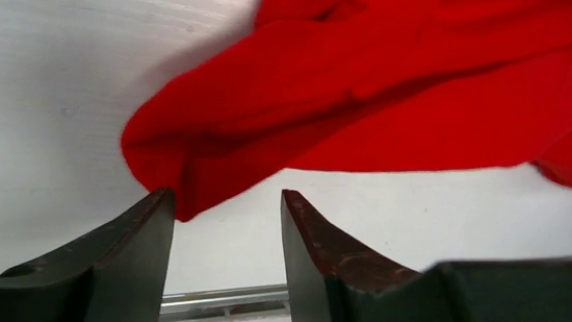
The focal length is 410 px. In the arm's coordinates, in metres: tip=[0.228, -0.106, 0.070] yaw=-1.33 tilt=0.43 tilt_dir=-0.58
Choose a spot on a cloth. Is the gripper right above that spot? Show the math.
Cloth: pixel (416, 47)
Spot straight below the gripper: (209, 163)
Error right in the image ≈ 0.091 m
Error up in the image ≈ 0.039 m
Image right, in the arm's axes = (cos(yaw), sin(yaw)) = (cos(-1.33), sin(-1.33)) = (0.238, -0.971)
Image up, in the arm's axes = (-sin(yaw), cos(yaw)) = (0.971, 0.238)
Move = error right × image right + error up × image up = 0.091 × (0.238, -0.971) + 0.039 × (0.971, 0.238) = (0.060, -0.079) m
Target = tip + move = (0.228, -0.106) + (0.060, -0.079) = (0.288, -0.185) m
Length of the move = √(0.060² + (-0.079)²) = 0.099 m
Lined up (within 0.02 m)? 0.099 ≥ 0.02, so no
